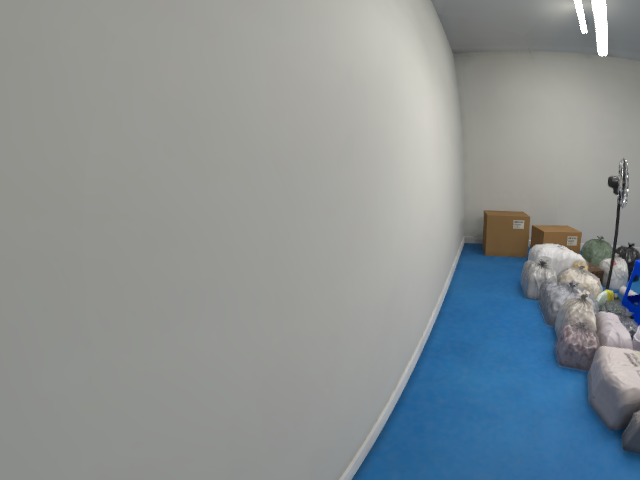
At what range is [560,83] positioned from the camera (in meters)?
2.695

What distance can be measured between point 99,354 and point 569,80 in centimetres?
477.6

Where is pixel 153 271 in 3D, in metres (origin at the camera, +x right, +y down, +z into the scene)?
(-0.184, 0.035, 0.298)

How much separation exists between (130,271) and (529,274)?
2.657 meters

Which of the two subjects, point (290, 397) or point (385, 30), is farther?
point (385, 30)

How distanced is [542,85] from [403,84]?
342.1 cm

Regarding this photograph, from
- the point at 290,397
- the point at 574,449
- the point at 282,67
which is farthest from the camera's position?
the point at 574,449

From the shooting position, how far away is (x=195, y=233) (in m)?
0.347

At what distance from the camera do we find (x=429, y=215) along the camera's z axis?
61.67 inches

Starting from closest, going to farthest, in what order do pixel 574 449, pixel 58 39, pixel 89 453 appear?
1. pixel 58 39
2. pixel 89 453
3. pixel 574 449

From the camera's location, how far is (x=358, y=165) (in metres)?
0.737

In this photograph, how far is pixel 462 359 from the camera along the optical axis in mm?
1498

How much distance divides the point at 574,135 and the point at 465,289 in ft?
8.983

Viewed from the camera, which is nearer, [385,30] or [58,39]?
[58,39]

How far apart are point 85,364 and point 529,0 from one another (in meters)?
3.506

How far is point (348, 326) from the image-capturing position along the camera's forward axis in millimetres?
742

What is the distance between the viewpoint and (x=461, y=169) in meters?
3.400

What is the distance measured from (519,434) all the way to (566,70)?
4.247 metres

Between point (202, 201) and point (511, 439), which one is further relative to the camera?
point (511, 439)

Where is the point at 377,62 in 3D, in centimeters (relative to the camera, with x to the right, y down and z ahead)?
(18.4, -56.7, 83.9)

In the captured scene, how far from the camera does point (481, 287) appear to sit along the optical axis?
242.4cm

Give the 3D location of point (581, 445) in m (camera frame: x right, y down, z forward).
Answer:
(1.074, 0.844, 0.694)

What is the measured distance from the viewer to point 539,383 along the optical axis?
3.751 feet
